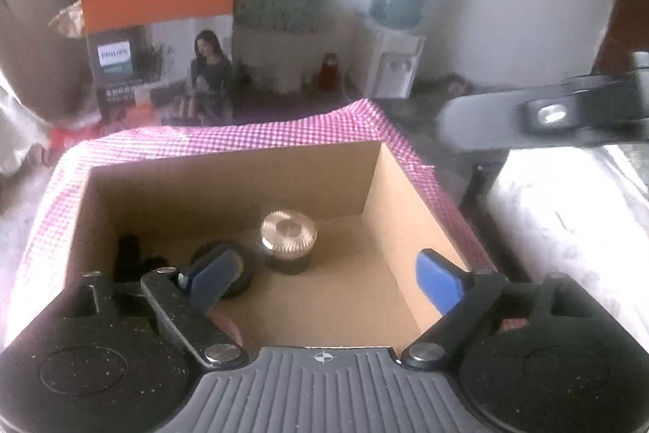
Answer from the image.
- Does the gold lid stretch wider than 2.8 centimetres?
- yep
- Estimate the distance that separates the cardboard box at <358, 293> and the gold lid at <287, 233>. A rough figure will do.
- approx. 9 centimetres
